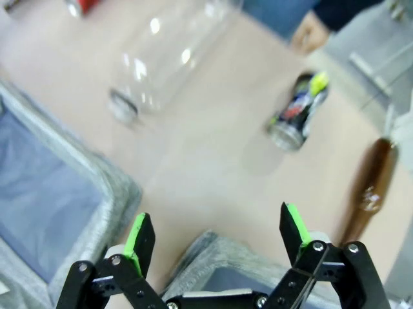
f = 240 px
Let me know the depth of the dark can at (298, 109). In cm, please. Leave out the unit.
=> 31.0
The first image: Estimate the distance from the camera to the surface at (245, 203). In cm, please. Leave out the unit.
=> 31.4
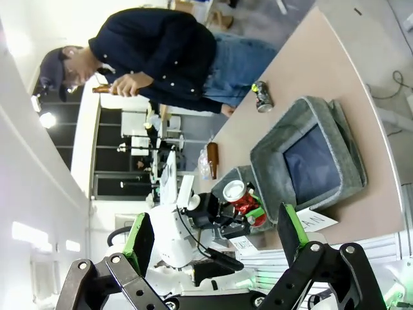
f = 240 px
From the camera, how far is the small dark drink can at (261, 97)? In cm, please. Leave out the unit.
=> 74.0
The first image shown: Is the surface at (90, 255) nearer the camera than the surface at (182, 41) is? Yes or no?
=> yes
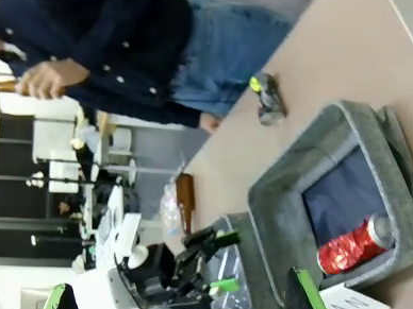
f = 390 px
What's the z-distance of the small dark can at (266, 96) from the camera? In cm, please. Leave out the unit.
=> 77.7
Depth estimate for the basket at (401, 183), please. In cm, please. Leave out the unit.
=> 42.8
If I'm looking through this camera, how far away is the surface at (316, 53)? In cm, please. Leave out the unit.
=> 67.7
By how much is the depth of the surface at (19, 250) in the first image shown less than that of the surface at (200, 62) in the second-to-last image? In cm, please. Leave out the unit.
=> 62.9
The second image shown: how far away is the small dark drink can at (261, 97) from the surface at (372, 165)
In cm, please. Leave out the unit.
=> 44.8
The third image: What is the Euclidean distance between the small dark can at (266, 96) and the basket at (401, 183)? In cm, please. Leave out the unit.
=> 39.6
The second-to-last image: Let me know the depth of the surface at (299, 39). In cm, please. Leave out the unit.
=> 56.8
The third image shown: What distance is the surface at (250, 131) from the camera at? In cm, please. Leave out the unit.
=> 92.7
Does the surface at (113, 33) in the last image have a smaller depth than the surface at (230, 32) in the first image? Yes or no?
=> no
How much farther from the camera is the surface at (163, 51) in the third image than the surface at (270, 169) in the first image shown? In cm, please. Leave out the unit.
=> 62.3
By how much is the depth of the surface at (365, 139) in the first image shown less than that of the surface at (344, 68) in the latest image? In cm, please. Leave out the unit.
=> 25.9
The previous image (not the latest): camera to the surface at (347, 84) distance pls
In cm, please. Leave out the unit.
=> 42.8
